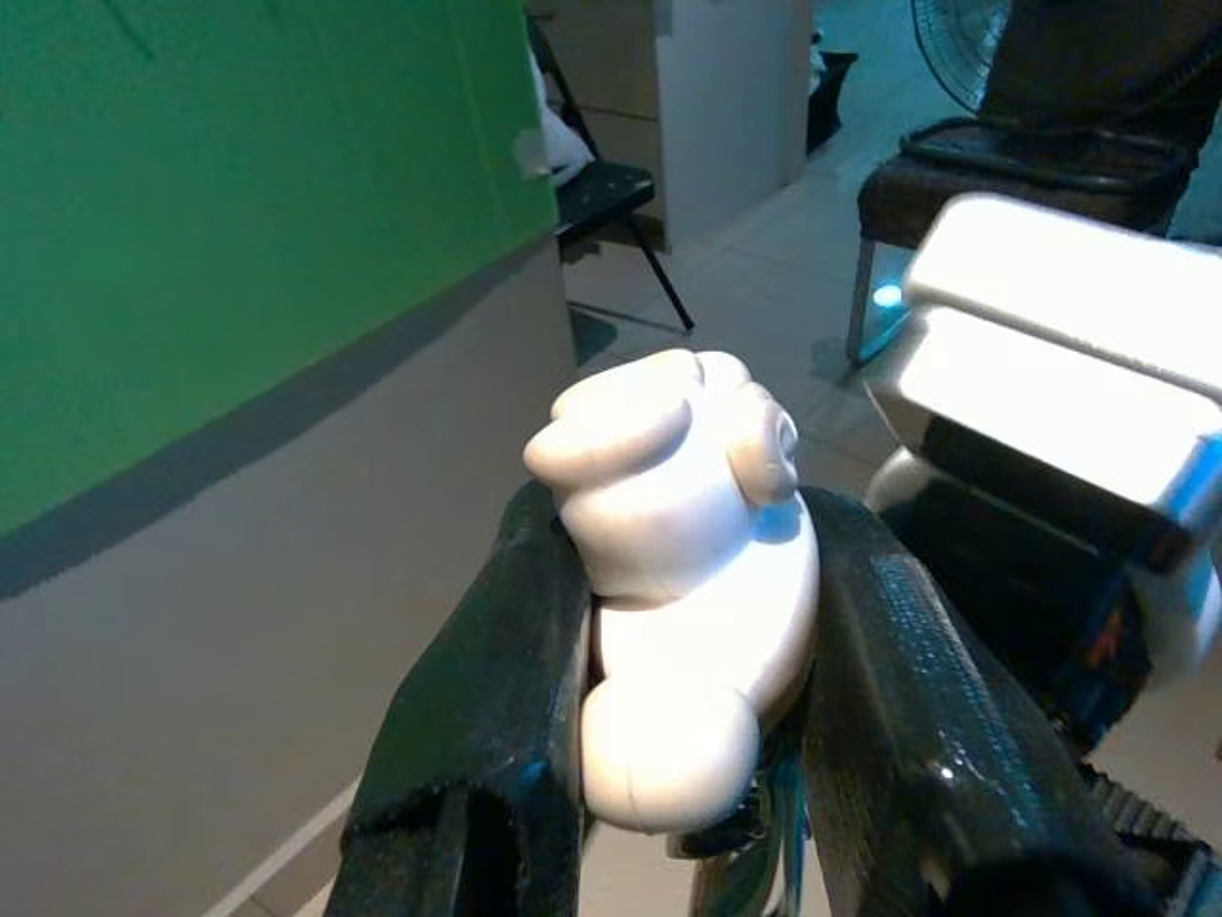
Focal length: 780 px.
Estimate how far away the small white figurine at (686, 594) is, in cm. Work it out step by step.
True span ≈ 4.7 cm
Opposite edges: (645, 358), (725, 814)
Span in pixels = √((725 − 645)² + (814 − 358)²) = 463 px
Distance from the camera = focal length × true span ÷ span in pixels = 780 × 4.7 ÷ 463 = 7.9 cm
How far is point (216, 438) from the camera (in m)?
0.56
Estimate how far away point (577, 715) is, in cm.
6.9
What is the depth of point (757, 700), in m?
0.07
